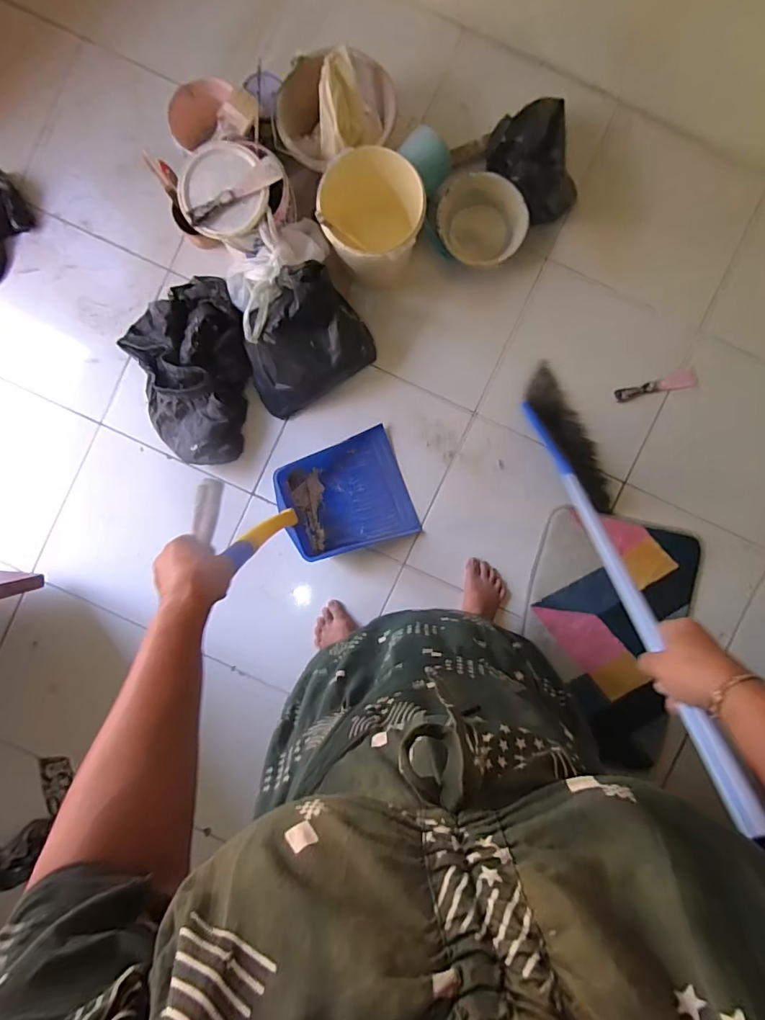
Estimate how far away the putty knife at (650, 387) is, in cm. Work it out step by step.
Edge pixels: (614, 397), (696, 377)
Real size across the view: about 19.9 cm
Size in pixels = sqrt((696 - 614)^2 + (397 - 377)^2) = 84 px
Focal length: about 470 px
Distance = focal length * real size / size in pixels = 470 * 19.9 / 84 = 111.3 cm
